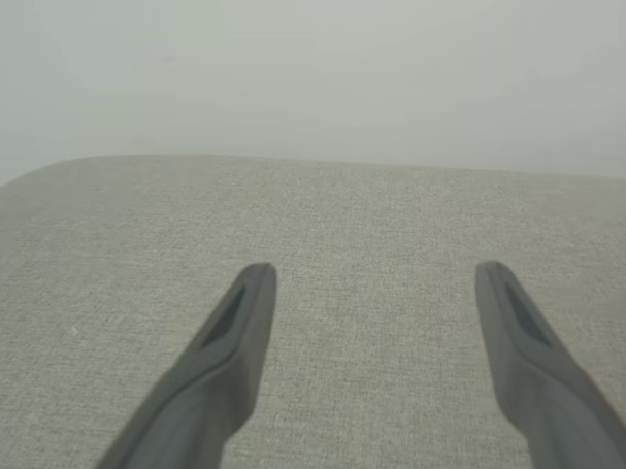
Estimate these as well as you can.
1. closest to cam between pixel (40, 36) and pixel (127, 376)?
pixel (127, 376)
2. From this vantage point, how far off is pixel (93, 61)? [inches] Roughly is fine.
27 inches
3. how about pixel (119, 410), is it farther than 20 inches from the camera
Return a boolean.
false
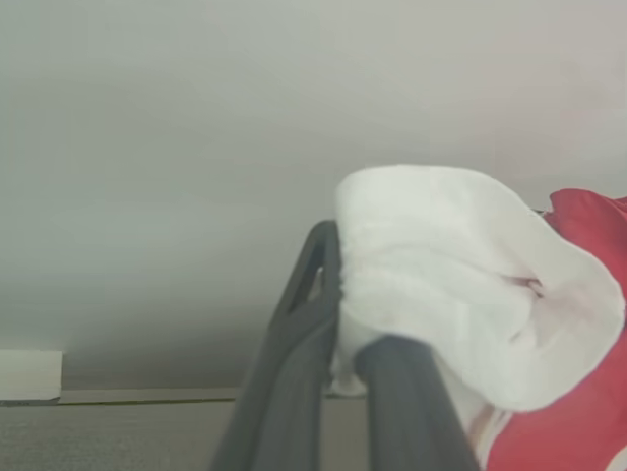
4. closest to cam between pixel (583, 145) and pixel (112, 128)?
pixel (112, 128)
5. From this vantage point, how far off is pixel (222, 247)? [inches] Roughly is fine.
16 inches
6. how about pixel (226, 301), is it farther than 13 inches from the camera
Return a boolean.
true
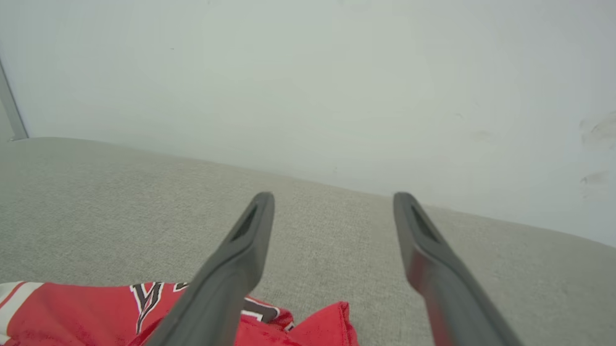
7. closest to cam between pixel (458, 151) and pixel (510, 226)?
pixel (510, 226)
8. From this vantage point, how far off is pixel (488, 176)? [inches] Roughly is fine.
22 inches
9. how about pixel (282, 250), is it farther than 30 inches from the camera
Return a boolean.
false
